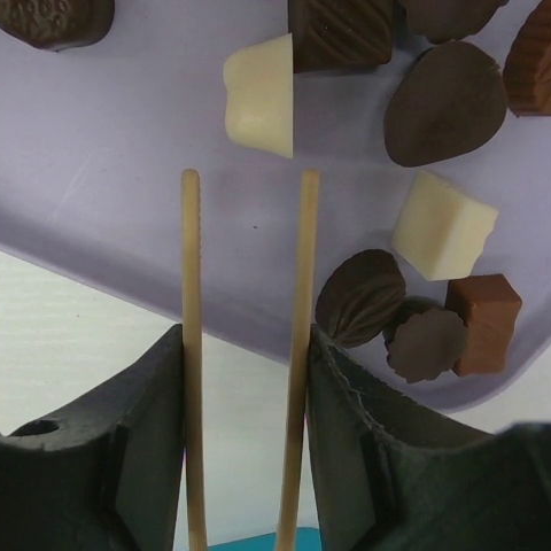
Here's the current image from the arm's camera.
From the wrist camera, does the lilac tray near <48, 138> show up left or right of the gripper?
Left
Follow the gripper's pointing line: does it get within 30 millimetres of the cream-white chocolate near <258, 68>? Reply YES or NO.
NO
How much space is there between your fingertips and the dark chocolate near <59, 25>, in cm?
9.4 centimetres
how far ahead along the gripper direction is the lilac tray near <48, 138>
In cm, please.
4.0 centimetres
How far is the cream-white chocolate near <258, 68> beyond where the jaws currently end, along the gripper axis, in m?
0.034 metres
